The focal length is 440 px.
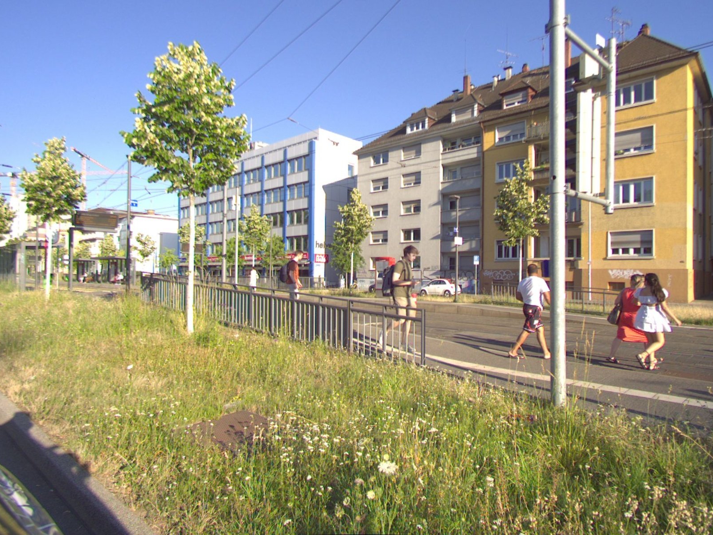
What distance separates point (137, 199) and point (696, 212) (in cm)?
3449

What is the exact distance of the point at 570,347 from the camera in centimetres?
883

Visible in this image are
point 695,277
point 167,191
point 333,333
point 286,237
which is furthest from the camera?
point 286,237

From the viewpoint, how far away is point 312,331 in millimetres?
7758

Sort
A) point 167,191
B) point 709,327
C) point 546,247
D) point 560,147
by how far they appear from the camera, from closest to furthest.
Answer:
point 560,147, point 167,191, point 709,327, point 546,247

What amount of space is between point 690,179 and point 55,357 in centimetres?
3403

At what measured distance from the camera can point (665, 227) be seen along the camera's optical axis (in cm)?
2789

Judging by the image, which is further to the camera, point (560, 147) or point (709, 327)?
point (709, 327)

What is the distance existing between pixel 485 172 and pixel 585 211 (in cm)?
1033

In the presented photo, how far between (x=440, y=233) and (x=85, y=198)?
1263 inches

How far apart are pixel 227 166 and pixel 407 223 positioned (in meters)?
37.1

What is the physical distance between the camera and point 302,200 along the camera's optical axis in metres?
56.1

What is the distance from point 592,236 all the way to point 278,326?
2889 centimetres

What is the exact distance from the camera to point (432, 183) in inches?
1689

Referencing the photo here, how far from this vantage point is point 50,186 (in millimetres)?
14568

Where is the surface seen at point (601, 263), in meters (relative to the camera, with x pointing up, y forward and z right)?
(0.27, 30.37, 16.91)

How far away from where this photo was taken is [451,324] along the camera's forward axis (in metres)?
13.2

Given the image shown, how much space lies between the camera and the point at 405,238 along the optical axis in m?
47.4

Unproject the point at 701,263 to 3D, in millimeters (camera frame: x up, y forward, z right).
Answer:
(269, 31975, 25079)

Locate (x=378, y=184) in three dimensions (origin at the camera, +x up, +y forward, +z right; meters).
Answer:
(8.68, 48.07, 2.38)

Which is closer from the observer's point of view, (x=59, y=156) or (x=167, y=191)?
(x=167, y=191)

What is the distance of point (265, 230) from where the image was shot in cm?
3257

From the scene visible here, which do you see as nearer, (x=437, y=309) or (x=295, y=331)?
(x=295, y=331)
